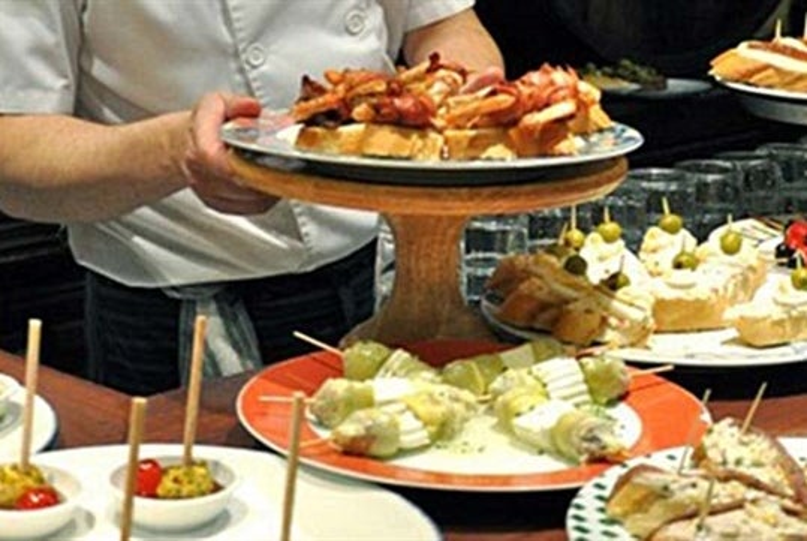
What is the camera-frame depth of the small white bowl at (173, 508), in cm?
144.4
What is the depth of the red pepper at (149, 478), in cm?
145.8
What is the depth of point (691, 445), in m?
1.519
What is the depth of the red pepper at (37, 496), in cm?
143.5
